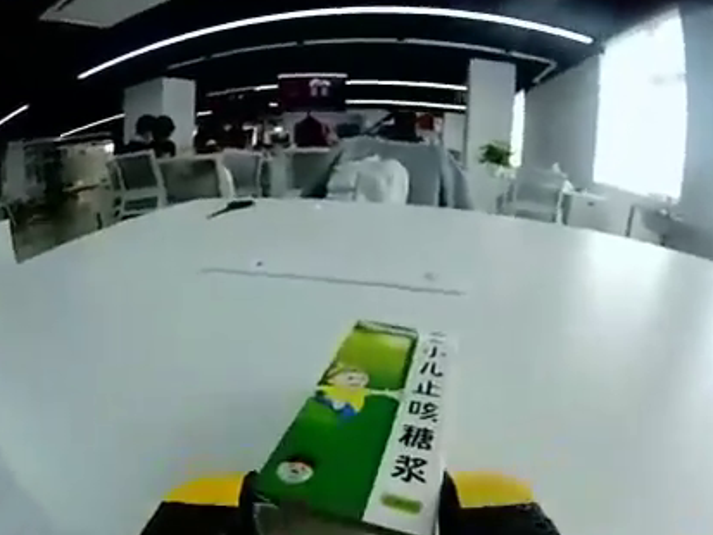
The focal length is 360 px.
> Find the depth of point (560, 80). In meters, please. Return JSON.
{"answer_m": 4.216}
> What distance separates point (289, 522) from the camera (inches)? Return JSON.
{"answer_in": 3.1}
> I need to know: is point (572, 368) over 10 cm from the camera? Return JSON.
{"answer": true}
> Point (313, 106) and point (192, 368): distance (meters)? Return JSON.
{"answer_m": 3.345}
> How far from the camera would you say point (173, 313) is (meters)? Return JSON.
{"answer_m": 0.308}
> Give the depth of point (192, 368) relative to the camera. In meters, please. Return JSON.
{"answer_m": 0.227}
